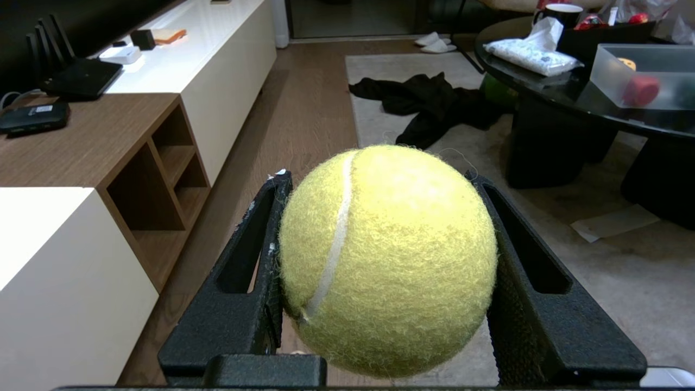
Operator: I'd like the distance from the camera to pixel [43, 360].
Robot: Roughly 19.0 inches.
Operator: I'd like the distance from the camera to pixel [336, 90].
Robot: Roughly 70.6 inches.
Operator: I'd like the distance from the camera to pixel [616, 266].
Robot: Roughly 36.0 inches.
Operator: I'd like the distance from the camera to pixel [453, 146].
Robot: Roughly 54.0 inches.
